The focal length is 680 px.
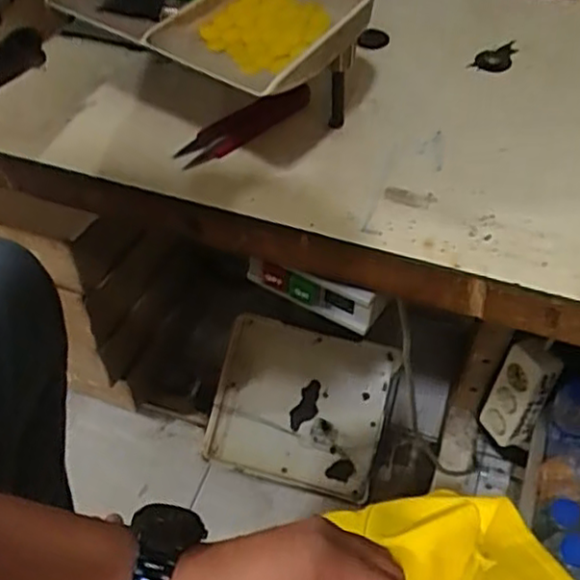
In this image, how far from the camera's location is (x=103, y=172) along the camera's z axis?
0.420 m

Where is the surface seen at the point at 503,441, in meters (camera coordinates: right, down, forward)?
(0.283, 0.200, 0.901)

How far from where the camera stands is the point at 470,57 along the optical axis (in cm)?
47.6

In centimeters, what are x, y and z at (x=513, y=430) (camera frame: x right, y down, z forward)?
(29.3, 18.4, 89.3)

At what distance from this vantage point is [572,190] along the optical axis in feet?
1.333

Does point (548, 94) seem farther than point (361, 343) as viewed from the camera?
No

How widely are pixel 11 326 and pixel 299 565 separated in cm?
32.3

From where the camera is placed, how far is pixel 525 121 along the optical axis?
0.453m

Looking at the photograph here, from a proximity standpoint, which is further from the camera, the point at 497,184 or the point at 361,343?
the point at 361,343

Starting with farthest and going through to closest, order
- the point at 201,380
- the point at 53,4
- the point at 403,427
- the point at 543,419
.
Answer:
the point at 201,380, the point at 403,427, the point at 543,419, the point at 53,4

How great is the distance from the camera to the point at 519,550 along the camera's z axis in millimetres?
482

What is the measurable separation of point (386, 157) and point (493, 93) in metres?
0.107

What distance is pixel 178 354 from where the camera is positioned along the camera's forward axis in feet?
3.946

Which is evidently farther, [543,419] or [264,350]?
[264,350]

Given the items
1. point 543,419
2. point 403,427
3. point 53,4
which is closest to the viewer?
point 53,4

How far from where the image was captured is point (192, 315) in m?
1.195

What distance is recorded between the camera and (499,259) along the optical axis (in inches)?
14.74

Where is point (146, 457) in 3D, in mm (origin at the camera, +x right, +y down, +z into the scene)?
(-225, 263, 1075)

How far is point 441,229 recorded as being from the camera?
0.389 meters

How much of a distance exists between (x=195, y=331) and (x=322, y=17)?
2.852 ft

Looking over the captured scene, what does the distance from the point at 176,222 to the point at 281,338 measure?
636 mm

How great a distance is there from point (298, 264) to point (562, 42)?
0.269 meters

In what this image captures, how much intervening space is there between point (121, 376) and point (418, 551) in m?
0.638
